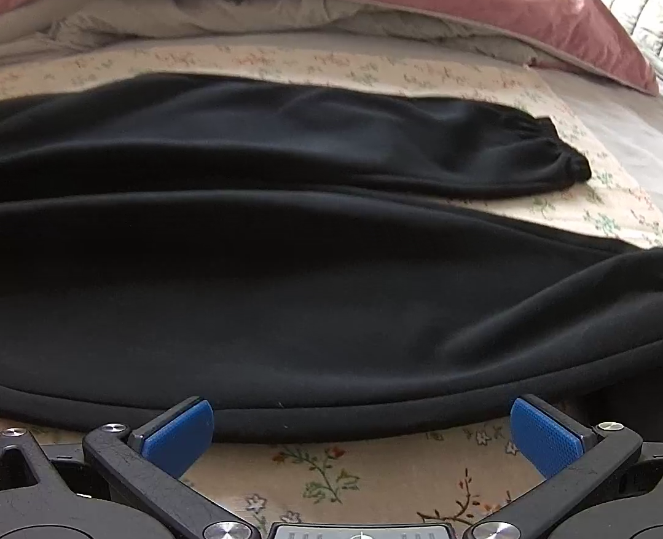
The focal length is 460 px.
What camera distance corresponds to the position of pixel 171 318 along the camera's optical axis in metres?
0.247

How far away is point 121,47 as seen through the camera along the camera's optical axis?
57.8cm

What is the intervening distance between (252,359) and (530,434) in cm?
15.4

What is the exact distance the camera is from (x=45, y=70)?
51.3 cm

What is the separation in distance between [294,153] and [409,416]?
223mm

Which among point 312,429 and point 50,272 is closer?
point 312,429

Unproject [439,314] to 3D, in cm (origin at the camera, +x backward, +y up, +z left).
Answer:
(-25.9, -2.6, -6.2)

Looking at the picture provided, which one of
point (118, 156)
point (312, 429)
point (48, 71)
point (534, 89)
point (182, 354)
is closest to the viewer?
point (312, 429)

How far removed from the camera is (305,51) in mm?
598

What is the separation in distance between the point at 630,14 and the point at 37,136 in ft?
4.849

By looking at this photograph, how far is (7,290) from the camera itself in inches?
9.57

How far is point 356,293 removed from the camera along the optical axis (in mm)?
268

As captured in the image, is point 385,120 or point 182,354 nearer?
point 182,354

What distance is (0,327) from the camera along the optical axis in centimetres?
22.5

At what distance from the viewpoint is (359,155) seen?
1.215 ft

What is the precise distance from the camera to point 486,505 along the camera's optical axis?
0.184 metres

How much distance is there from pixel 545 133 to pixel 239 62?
1.275 feet

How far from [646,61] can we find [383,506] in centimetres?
106.5

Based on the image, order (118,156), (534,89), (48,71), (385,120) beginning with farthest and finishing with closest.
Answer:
(534,89), (48,71), (385,120), (118,156)

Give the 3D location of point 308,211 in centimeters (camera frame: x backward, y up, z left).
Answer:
(-28.3, 3.6, 1.5)

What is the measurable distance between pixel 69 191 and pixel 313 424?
252 millimetres

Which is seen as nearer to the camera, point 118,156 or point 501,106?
point 118,156

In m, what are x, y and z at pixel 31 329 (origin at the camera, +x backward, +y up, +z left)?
(-0.228, -0.033, 0.179)
